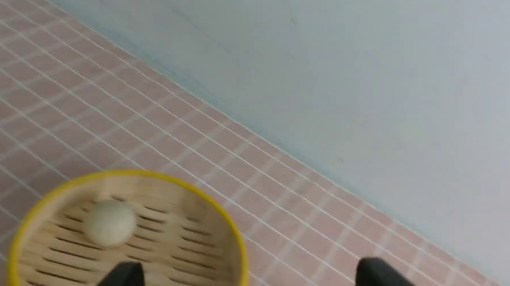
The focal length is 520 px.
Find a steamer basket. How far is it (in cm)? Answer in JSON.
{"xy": [185, 242], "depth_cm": 57.2}
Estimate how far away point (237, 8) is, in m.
0.71
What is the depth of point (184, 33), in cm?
78.3
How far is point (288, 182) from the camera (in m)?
0.74
